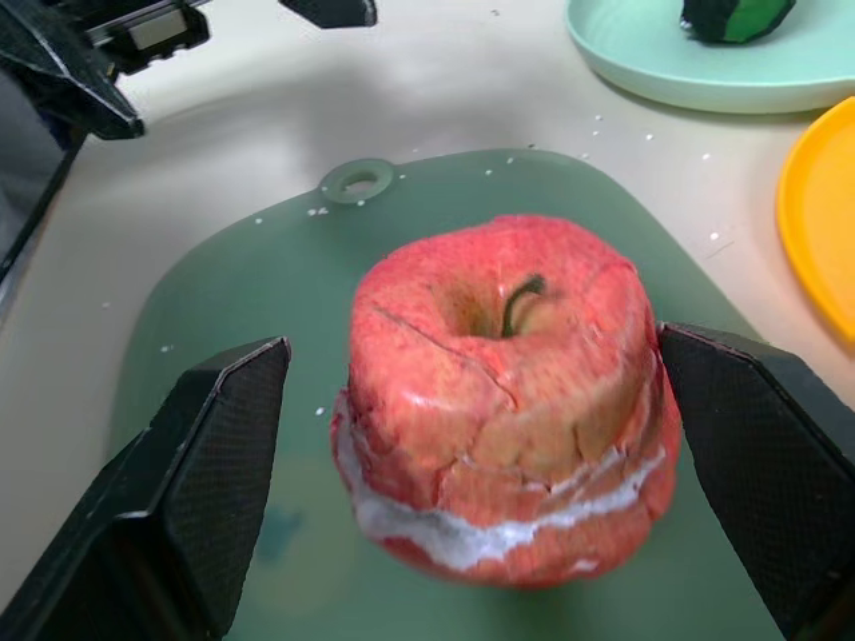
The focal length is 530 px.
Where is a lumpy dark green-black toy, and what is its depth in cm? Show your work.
Location: (714, 20)
Endpoints: (683, 22), (782, 22)
Span in the image = 782 - 683 = 99 px
True span: about 4.7 cm
Distance from the camera = focal length * true span / span in the image = 530 * 4.7 / 99 = 25.2 cm
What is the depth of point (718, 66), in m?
0.262
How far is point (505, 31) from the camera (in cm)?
33.6
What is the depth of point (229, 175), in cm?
28.2
